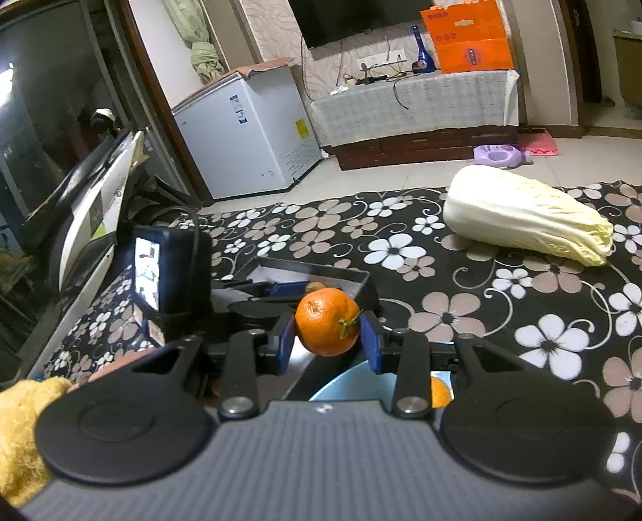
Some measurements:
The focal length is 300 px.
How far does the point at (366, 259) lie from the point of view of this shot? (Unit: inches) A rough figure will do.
I'd say 15 inches.
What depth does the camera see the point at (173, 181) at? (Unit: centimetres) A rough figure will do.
Around 221 centimetres.
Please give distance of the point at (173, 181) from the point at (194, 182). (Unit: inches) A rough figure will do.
Straight line: 7 inches.
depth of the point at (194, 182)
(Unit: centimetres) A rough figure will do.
Approximately 225 centimetres.
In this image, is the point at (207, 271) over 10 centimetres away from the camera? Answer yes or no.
Yes.
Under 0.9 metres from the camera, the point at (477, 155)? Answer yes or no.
No.
